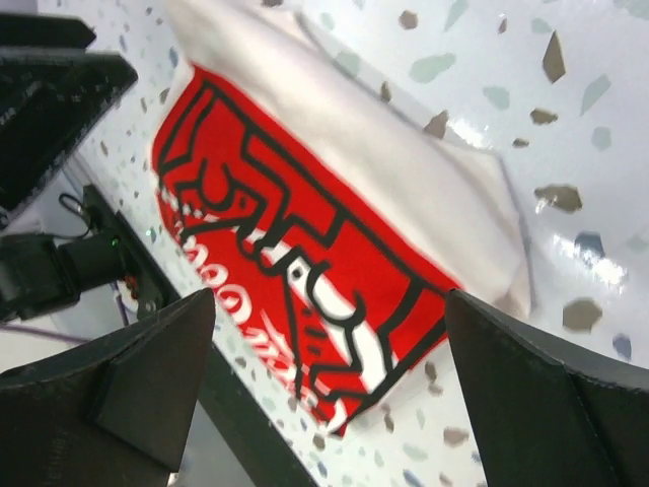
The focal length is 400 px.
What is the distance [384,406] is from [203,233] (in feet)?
0.60

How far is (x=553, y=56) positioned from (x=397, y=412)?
232 millimetres

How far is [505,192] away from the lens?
0.19 metres

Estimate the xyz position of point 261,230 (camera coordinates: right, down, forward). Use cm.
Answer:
(-4.7, -1.2, 26.3)

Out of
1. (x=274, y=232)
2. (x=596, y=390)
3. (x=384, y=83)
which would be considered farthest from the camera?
(x=274, y=232)

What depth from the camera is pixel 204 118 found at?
0.28m

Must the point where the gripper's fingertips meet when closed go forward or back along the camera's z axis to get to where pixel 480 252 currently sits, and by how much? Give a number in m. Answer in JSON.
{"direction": "forward", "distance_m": 0.036}

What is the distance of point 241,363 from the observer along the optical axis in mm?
405

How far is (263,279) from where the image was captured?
0.27 m

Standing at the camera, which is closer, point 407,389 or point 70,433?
point 70,433

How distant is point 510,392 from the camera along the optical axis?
0.09 metres

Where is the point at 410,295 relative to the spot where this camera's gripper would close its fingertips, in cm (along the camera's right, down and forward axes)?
(4.1, 0.6, 5.6)

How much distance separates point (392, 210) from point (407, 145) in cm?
3.2

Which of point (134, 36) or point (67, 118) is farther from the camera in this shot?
point (134, 36)

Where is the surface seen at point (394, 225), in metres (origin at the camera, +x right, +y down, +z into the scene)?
(0.031, -0.012, 0.200)

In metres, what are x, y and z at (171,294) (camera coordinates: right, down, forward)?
(-0.186, 0.052, 0.460)

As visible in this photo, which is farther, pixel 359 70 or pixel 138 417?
pixel 359 70

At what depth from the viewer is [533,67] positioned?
0.542ft

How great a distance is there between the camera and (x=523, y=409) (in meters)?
0.09

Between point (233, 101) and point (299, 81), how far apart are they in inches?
2.56

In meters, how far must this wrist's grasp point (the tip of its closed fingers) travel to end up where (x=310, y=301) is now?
0.10

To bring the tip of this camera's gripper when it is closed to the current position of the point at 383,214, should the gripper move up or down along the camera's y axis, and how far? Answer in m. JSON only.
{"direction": "up", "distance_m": 0.036}

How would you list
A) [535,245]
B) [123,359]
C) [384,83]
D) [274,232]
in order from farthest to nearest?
[274,232] > [384,83] > [535,245] > [123,359]

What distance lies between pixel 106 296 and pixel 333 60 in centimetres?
54.8

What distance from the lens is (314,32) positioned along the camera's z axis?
0.753 feet

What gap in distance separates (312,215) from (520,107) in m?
0.12

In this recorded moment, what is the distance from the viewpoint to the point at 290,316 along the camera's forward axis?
0.26 metres
